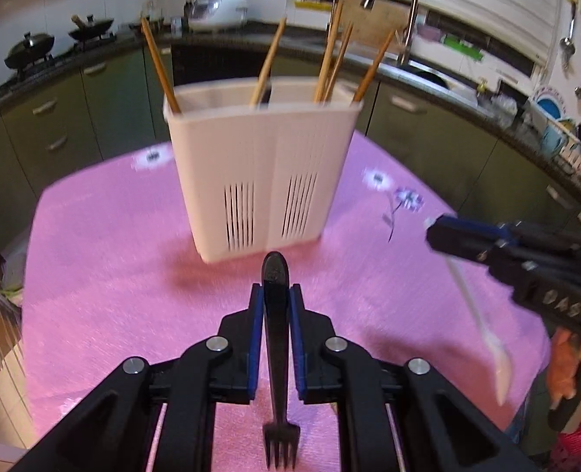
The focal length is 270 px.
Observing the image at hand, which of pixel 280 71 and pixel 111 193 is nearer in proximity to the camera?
pixel 111 193

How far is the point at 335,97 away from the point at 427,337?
0.798ft

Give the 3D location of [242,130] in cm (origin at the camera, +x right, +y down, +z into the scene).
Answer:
(-3.0, -6.8, 16.0)

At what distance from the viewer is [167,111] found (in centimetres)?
14.6

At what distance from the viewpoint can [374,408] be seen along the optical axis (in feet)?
0.180

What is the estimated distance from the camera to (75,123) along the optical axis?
968 mm

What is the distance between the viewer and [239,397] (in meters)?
0.067

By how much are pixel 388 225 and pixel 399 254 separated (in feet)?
0.153

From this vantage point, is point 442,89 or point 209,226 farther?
point 442,89

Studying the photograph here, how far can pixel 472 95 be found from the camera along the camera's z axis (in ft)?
2.678

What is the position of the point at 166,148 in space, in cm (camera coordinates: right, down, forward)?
(-20.3, -14.3, 39.3)

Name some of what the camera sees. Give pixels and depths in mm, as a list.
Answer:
- black fork (277, 359): 118 mm

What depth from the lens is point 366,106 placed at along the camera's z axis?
2.535ft

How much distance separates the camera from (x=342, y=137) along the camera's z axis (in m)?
0.195

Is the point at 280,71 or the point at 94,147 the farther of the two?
the point at 94,147

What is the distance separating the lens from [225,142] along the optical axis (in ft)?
0.536

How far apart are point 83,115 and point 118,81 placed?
27.1 centimetres

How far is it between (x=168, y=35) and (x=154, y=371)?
163.2 cm
